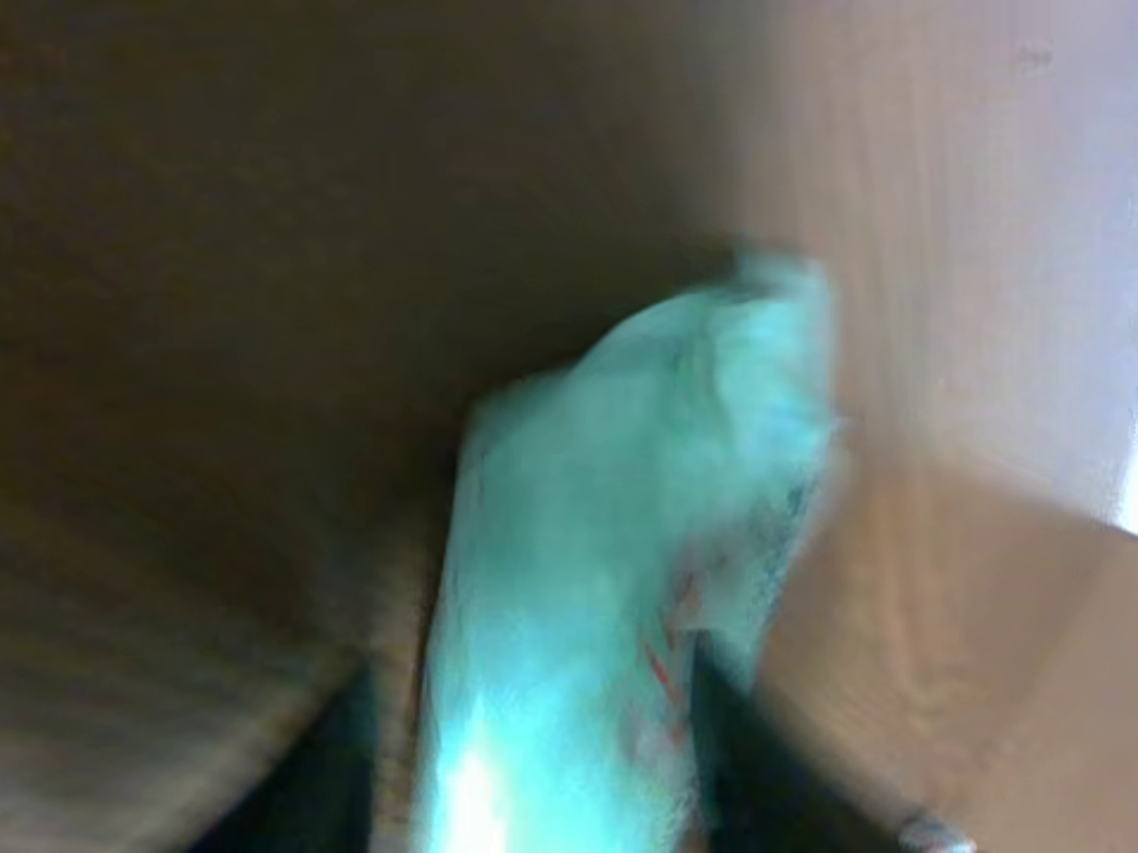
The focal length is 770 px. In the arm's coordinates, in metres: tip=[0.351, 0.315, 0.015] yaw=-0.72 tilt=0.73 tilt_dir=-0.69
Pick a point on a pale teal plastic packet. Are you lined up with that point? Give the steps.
Pale teal plastic packet: pixel (646, 458)
Where the gripper would land, going straight down: (463, 664)
Offset right in the image ≈ 0.031 m
Offset up in the image ≈ 0.022 m
Image right, in the arm's axes = (cos(yaw), sin(yaw)) = (cos(-0.72), sin(-0.72)) = (0.752, -0.659)
Image up, in the arm's axes = (-sin(yaw), cos(yaw)) = (0.659, 0.752)
Move = offset right · image right + offset up · image up = 0.031 · (0.752, -0.659) + 0.022 · (0.659, 0.752) = (0.038, -0.004) m
New position = tip + move = (0.351, 0.315) + (0.038, -0.004) = (0.389, 0.311) m
Distance to move = √(0.038² + (-0.004)²) = 0.038 m
Lined up (within 0.02 m)? 0.038 ≥ 0.02, so no
